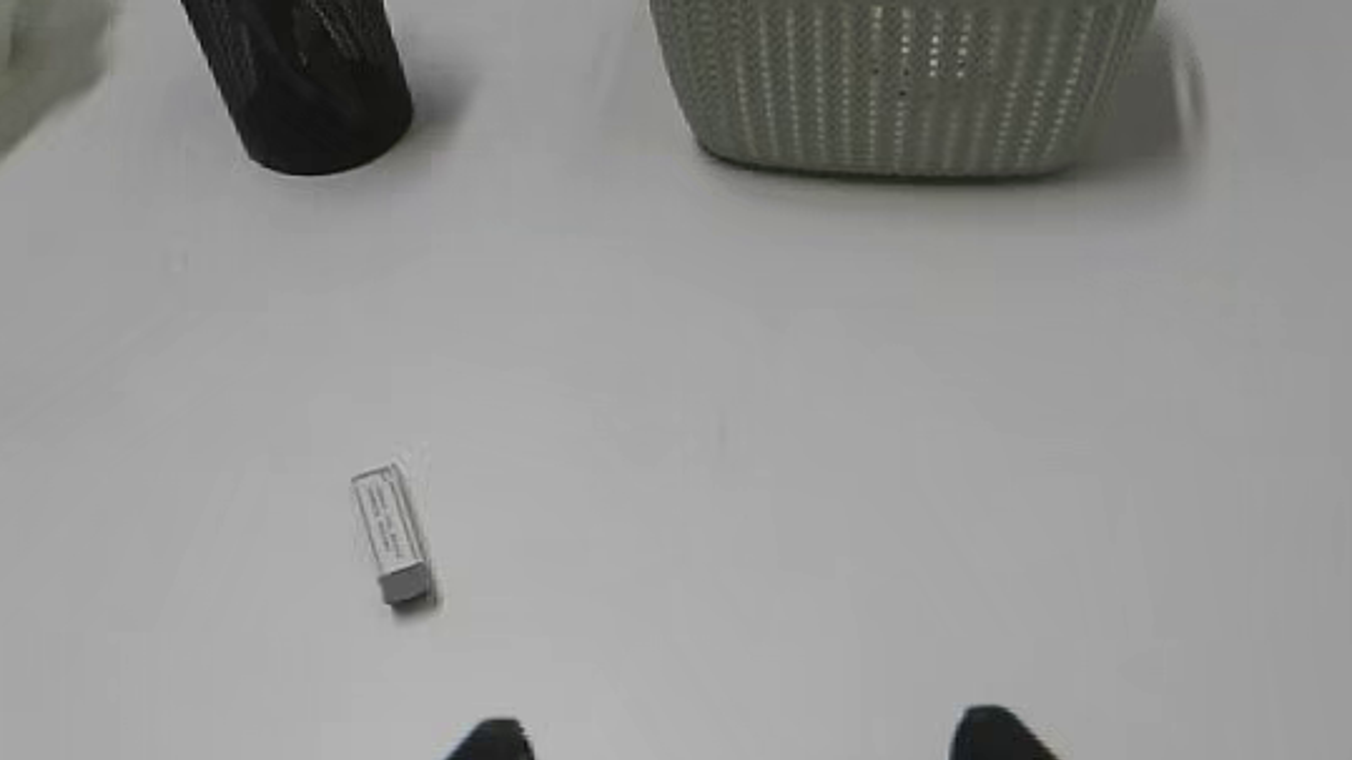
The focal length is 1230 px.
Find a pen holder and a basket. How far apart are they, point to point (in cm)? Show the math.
Pen holder: pixel (309, 68), depth: about 48.6 cm
Basket: pixel (798, 86), depth: about 46.5 cm
Gap across the image: about 19.2 cm
Depth gap = 48.6 - 46.5 = 2.1 cm
Straight-line distance = sqrt(gap across the image^2 + depth gap^2) = sqrt(19.2^2 + 2.1^2) = 19.3 cm
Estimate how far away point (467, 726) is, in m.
0.359
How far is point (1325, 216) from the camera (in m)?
0.475
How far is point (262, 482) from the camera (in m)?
0.417
